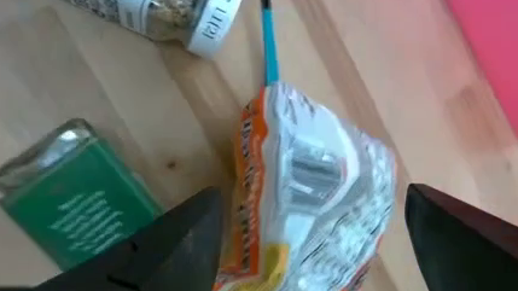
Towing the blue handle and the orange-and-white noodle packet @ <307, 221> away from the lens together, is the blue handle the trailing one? No
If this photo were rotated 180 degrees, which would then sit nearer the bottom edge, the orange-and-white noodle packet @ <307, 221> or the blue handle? The blue handle
